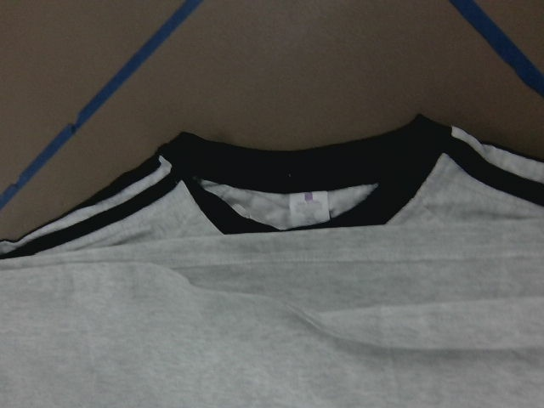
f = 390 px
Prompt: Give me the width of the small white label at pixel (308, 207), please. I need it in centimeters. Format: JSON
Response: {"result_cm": 2.6}

